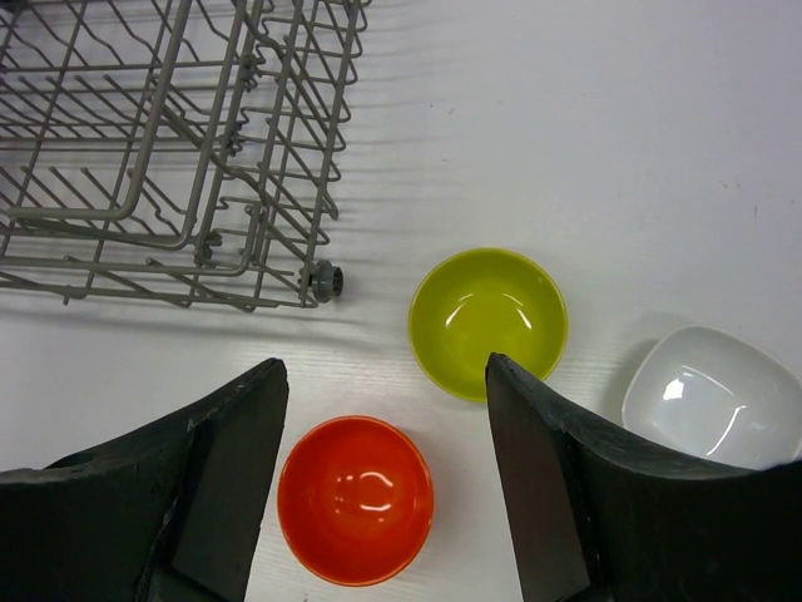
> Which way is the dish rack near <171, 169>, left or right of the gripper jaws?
left
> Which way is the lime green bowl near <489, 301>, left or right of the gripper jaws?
right
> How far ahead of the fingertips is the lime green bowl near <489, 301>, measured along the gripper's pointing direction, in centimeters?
17.7 cm
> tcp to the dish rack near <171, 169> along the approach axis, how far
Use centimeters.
33.6 cm
